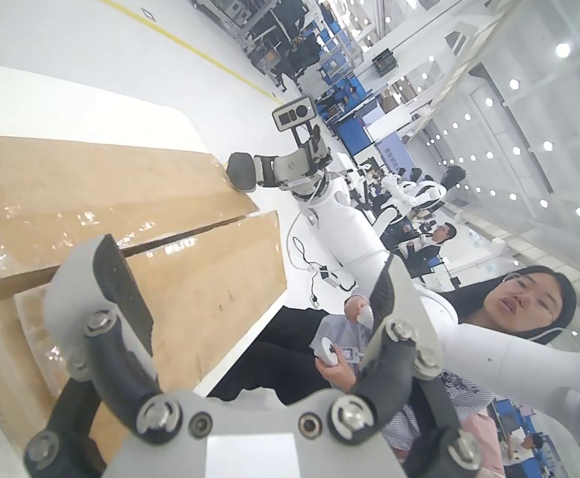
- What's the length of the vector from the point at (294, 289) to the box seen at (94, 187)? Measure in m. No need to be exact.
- Close to 2.00 m.
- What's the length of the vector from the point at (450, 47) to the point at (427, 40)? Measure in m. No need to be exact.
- Close to 0.61 m.
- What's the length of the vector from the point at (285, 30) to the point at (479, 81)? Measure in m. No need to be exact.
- Close to 5.09 m.
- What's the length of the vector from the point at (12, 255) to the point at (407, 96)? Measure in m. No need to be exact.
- Close to 8.88 m.
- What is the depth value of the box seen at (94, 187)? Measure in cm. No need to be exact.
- About 20 cm from the camera.
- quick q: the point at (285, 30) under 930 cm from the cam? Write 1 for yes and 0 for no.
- 1
